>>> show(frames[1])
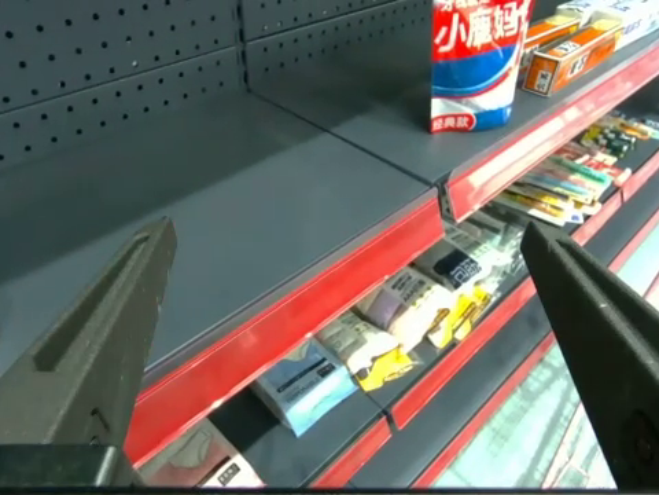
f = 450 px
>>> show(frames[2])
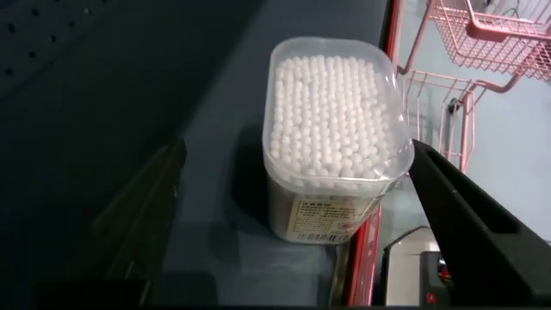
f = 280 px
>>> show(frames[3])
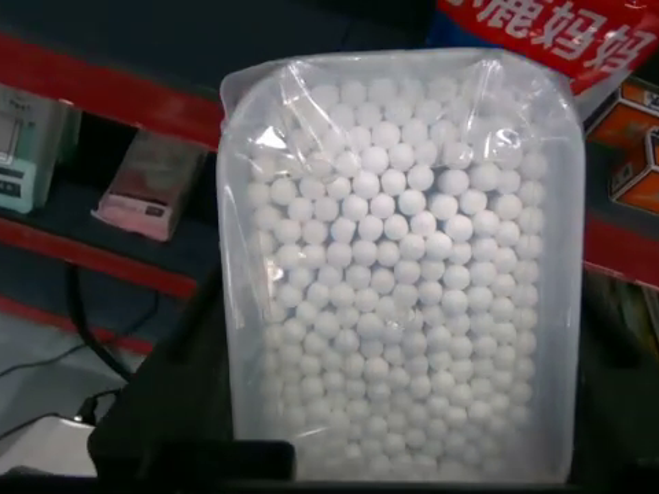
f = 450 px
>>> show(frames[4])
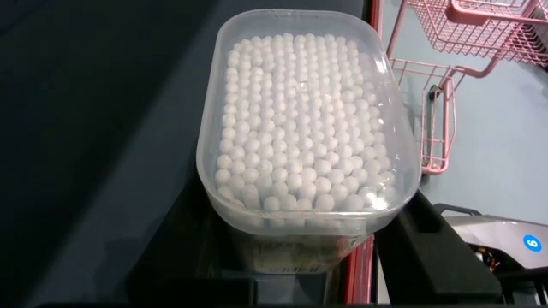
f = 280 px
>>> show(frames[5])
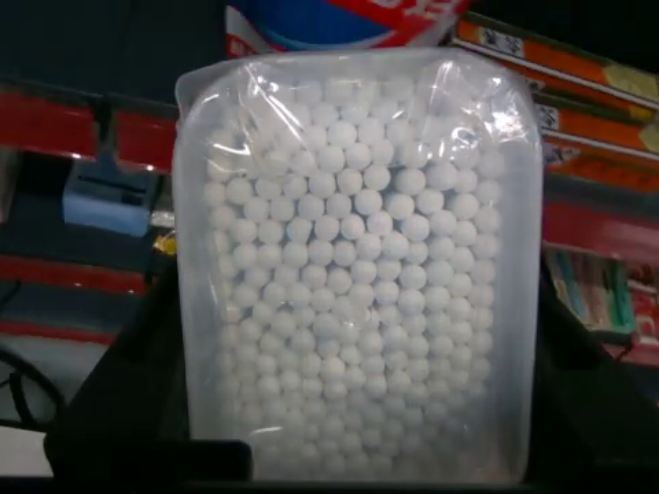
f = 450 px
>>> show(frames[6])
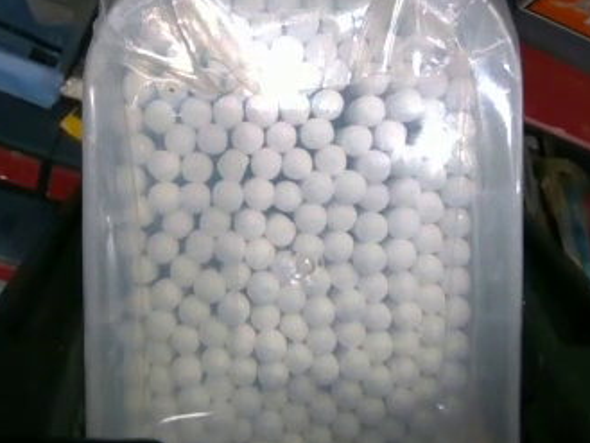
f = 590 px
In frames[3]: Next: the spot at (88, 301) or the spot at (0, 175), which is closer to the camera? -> The spot at (0, 175) is closer to the camera.
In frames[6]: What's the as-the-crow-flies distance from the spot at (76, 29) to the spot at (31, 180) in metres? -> About 0.181 meters.
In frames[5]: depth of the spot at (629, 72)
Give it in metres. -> 0.376 meters from the camera.
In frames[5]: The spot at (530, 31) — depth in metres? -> Maybe 0.355 meters.
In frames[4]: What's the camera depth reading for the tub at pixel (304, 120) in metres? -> Maybe 0.096 meters.
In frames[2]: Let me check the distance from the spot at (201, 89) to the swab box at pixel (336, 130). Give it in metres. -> ~0.164 meters
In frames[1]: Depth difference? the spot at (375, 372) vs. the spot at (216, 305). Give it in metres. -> 0.437 meters behind.
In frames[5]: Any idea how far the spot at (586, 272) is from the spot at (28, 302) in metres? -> Approximately 1.164 meters.
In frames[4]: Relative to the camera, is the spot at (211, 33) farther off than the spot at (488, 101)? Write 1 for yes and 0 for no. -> 0
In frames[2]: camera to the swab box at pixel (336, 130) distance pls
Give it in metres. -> The depth is 0.113 meters.
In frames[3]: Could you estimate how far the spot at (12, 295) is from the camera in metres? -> 1.083 meters.
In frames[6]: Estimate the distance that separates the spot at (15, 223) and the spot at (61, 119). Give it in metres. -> About 0.422 meters apart.
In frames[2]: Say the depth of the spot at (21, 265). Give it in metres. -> Maybe 0.175 meters.
